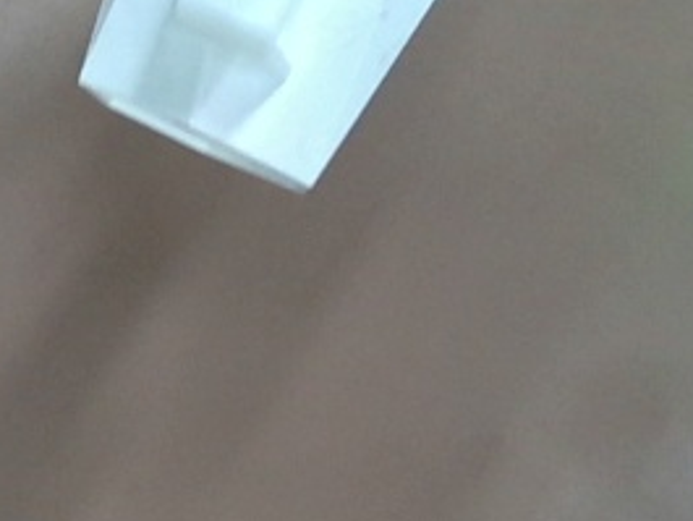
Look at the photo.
> Could you tell me how far apart pixel (377, 391) and pixel (302, 367) really are? [cm]
5.6
> So which is further, pixel (244, 30) or pixel (302, 367)?
pixel (302, 367)
> Could you check which is nearer to the camera, pixel (498, 409) or pixel (66, 17)?
pixel (66, 17)
> Roughly how far is pixel (438, 412) from pixel (244, 30) in the actual scene? [cm]
42.7
> What's the depth of pixel (438, 412) in this frame? [cm]
68.9
> How far away from the viewer does pixel (453, 6) sit? [cm]
72.3
